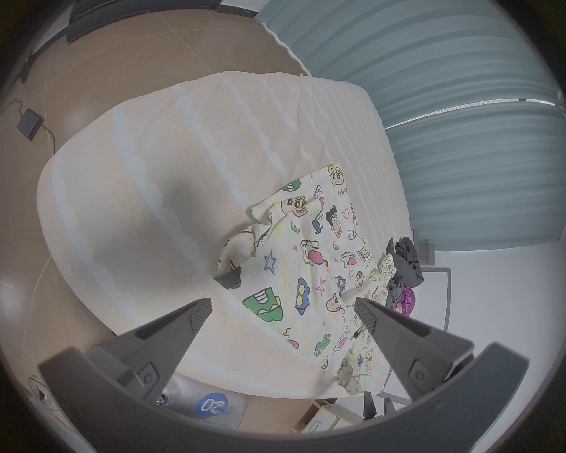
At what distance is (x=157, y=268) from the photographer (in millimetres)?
106

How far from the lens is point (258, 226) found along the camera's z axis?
14.8 centimetres

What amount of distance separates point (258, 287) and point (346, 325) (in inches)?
8.50

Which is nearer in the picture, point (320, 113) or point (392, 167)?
point (320, 113)

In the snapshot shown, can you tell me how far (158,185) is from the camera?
111 mm

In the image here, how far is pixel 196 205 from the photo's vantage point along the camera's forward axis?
0.134 meters

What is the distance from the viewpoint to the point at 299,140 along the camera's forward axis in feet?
0.792

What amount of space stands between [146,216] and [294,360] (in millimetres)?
270

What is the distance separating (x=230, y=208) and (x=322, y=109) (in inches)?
13.60

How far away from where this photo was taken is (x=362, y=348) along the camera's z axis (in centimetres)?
38.5

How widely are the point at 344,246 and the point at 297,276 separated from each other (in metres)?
0.164

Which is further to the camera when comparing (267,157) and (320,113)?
(320,113)

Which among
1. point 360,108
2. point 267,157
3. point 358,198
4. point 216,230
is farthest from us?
point 360,108

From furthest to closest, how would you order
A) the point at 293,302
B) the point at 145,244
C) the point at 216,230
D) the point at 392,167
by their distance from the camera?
1. the point at 392,167
2. the point at 293,302
3. the point at 216,230
4. the point at 145,244

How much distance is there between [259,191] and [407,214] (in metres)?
1.422

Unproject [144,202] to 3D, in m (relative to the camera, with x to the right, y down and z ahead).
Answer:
(-0.118, -0.021, 0.103)

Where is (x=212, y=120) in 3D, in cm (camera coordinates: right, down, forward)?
(-8.1, -12.5, 14.8)

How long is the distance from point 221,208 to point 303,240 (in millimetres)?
118

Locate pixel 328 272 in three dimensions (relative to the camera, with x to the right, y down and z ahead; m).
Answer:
(0.068, 0.069, 0.217)

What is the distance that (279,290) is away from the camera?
6.23 inches

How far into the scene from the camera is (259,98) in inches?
7.65

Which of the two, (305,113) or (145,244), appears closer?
(145,244)

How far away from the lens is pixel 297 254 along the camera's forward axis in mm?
191
